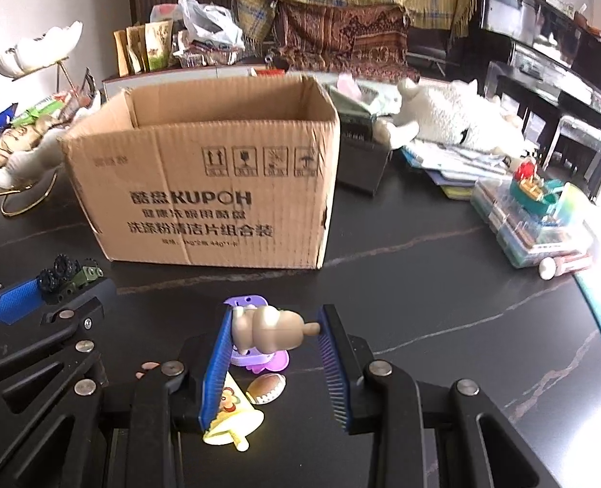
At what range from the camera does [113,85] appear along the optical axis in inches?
46.19

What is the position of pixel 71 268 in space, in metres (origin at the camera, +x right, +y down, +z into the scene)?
(-0.119, 0.014, 0.121)

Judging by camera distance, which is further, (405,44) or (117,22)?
(117,22)

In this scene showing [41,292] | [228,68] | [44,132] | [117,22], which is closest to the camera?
[41,292]

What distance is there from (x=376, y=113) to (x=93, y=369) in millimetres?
444

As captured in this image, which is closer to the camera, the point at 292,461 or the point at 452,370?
the point at 292,461

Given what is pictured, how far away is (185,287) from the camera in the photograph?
271 millimetres

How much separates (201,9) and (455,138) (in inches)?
55.53

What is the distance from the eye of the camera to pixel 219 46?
118.0cm

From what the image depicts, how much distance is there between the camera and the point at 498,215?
33.1cm

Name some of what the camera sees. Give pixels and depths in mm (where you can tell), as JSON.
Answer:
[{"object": "small brown football", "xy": [267, 387], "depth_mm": 193}, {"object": "box", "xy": [207, 188], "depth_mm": 217}, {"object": "yellow toy", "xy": [234, 415], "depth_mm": 158}, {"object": "small toy", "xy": [536, 207]}, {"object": "black container", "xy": [362, 154], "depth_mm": 406}]

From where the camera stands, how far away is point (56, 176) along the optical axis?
16.32 inches

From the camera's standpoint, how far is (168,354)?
0.722 feet

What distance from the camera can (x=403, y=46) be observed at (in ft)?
4.129

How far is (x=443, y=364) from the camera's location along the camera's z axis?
22.4cm

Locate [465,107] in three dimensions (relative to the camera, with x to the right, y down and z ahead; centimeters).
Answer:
(28.4, -22.5, 40.9)

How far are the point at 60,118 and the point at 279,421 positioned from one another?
0.514 metres

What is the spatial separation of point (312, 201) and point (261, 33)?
144.4cm
